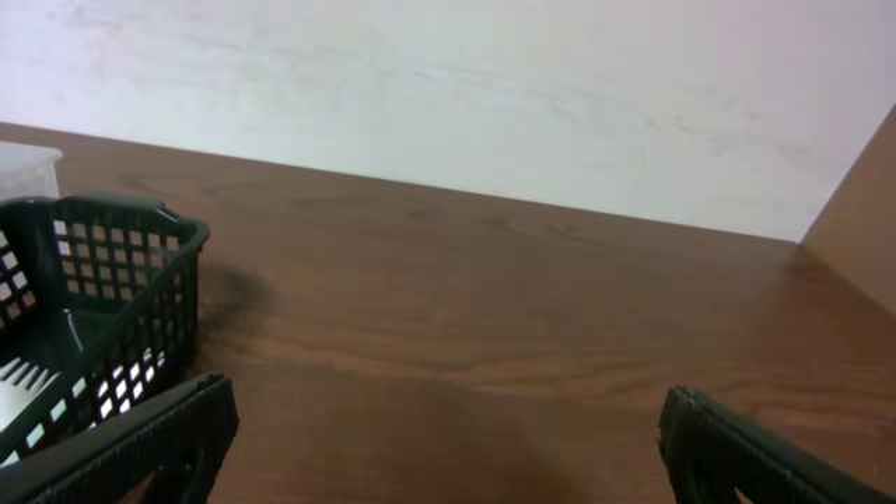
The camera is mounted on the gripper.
Query: Should the TCP slide left or right to align with the black basket located at x=97, y=303?
Result: From what I can see, left.
Query: In the direction the gripper is pointing, how far off is the black basket located at x=97, y=303?
Result: Around 7.9 inches to go.
